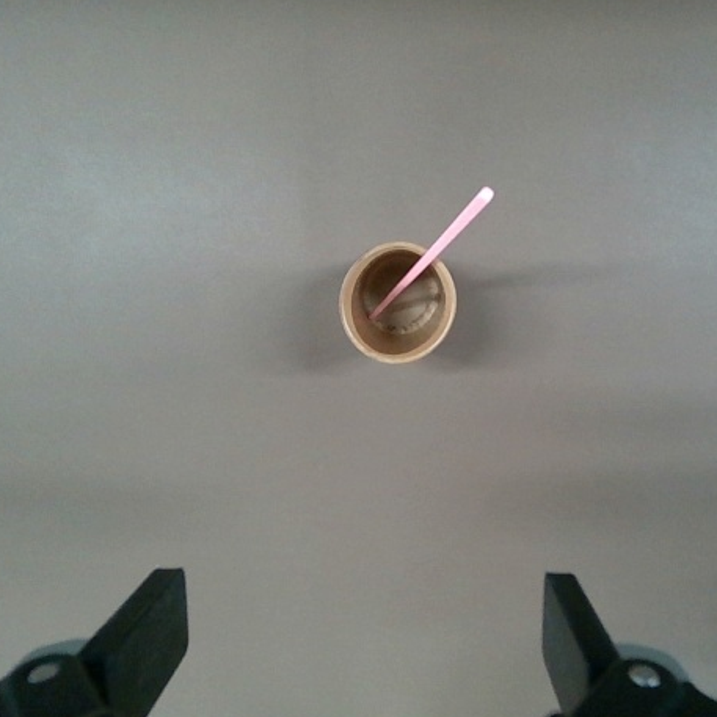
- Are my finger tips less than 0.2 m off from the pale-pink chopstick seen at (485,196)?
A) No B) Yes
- A)
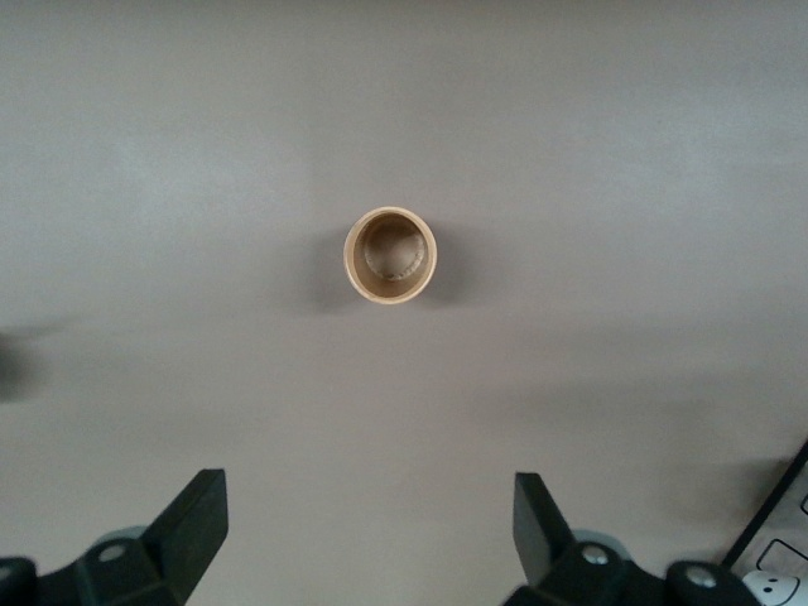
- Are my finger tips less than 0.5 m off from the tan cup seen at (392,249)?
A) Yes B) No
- A)
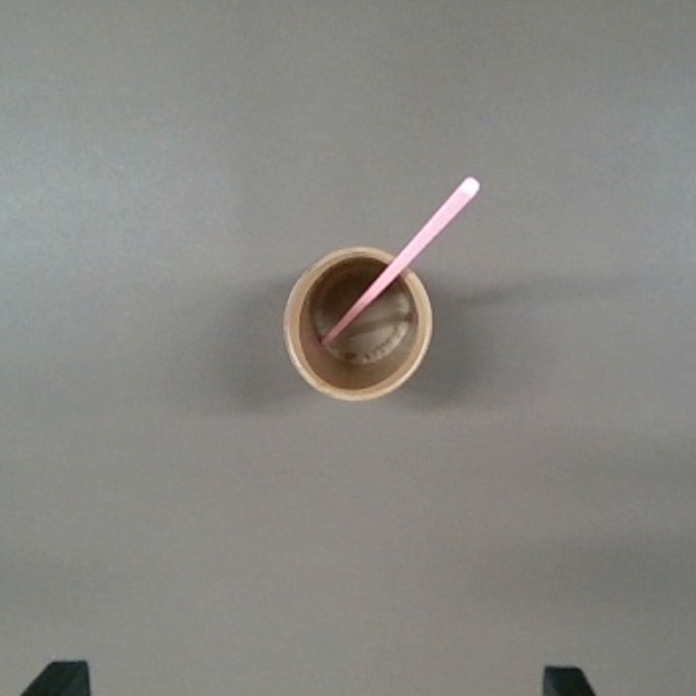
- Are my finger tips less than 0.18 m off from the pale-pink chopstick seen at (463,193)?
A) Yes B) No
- B)
